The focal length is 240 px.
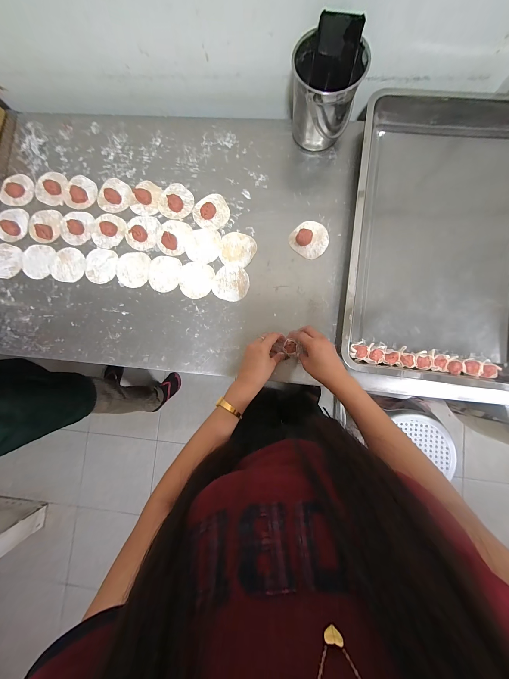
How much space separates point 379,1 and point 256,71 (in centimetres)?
23.1

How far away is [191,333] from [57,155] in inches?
21.47

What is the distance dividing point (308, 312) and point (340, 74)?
462 millimetres

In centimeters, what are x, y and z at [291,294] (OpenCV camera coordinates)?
(8.1, -9.9, 52.7)

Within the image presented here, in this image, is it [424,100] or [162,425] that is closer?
[424,100]

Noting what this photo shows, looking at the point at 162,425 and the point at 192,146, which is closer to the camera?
the point at 192,146

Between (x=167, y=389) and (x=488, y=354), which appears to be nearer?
(x=488, y=354)

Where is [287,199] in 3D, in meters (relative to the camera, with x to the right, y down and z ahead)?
(0.074, -0.319, 0.548)

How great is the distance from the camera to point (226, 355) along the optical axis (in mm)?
528

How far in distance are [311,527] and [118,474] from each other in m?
1.538

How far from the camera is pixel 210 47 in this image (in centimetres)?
47.6

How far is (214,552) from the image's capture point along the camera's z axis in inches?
6.69

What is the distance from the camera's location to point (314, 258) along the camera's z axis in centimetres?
53.1

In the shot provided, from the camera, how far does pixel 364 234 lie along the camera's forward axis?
529 mm

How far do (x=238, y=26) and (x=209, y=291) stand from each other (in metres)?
0.489

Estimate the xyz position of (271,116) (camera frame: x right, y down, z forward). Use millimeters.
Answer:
(41, -534, 576)

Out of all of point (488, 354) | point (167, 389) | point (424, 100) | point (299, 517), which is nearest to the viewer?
point (299, 517)

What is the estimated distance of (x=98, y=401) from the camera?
883 mm

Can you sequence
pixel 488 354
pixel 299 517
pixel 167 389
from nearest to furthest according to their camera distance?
pixel 299 517 < pixel 488 354 < pixel 167 389

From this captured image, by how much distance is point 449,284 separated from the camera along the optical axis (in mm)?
526

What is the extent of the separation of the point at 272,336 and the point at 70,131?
70.2cm

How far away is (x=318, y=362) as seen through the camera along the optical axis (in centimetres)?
42.5

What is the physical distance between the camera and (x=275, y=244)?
53.7 centimetres
